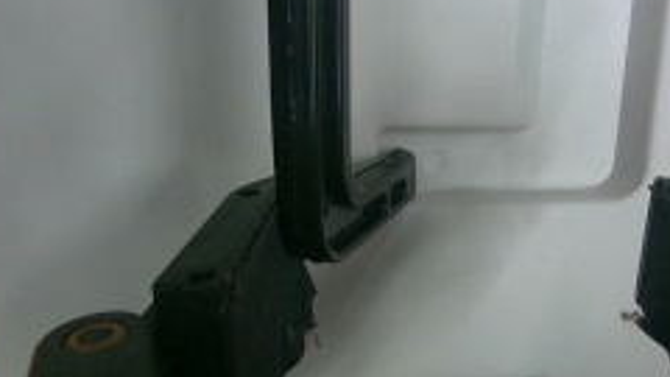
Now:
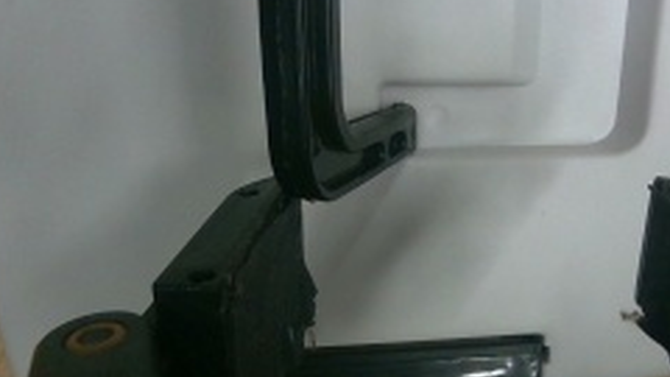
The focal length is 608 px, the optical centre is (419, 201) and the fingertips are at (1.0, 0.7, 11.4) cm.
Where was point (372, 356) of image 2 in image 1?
out of view
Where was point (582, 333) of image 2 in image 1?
[578, 375]
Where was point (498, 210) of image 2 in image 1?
[497, 255]
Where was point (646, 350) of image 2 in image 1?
out of view
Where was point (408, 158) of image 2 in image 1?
[407, 205]
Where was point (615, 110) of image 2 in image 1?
[614, 153]
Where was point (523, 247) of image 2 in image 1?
[522, 293]
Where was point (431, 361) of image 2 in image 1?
out of view
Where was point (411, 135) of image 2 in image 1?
[411, 182]
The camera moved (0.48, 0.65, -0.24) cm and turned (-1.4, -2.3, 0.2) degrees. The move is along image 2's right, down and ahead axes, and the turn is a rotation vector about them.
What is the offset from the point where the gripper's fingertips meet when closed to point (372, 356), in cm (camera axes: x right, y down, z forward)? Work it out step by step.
Same point in image 1: out of view, so can't triangulate
Depth ≈ 14.0 cm
Right of the camera = (x − centre x) × depth / focal length = (372 − 419) × 14.0 / 608 = -1.1 cm
Down from the camera = (y − centre y) × depth / focal length = (356 − 201) × 14.0 / 608 = 3.6 cm
Offset = (right, down, depth) − fingertips = (-1.1, 3.6, 14.0) − (1.0, 0.7, 11.4) = (-2.1, 2.9, 2.6) cm
Between the fingers? no
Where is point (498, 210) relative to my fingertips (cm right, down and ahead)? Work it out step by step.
Same point in image 1: (497, 255)
Lens distortion: small
Without the rotation = (497, 255) rotated by (1.4, 2.3, -0.2) degrees = (522, 240)
Disparity in y = 240 − 210 = 30 px
Pixels from centre = 240 − 201 = 39 px
Depth = (focal length × move down − pixels from centre × move ahead) / disparity = (608 × 0.65 − 39 × (-0.24)) / 30 = (395.2 − (-9.36)) / 30 = 404.56 / 30 = 13.5 cm
Right of the camera = (x − centre x) × depth / focal length = (498 − 419) × 13.5 / 608 = 1.8 cm
Down from the camera = (y − centre y) × depth / focal length = (210 − 201) × 13.5 / 608 = 0.2 cm
Offset = (right, down, depth) − fingertips = (1.8, 0.2, 13.5) − (1.0, 0.7, 11.4) = (0.8, -0.5, 2.1) cm
Between the fingers? no
